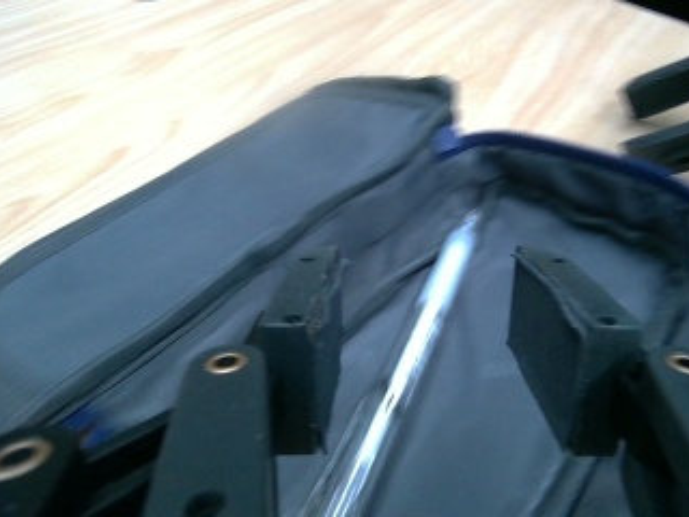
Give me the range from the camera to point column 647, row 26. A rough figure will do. Around 34 centimetres
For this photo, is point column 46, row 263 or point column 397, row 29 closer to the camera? Point column 46, row 263
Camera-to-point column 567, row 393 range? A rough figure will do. Around 7 centimetres
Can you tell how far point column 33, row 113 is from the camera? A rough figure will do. Around 27 centimetres
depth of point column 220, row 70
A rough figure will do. Around 29 centimetres
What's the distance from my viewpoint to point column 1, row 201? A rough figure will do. Around 23 centimetres
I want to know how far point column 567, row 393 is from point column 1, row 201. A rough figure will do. Around 25 centimetres
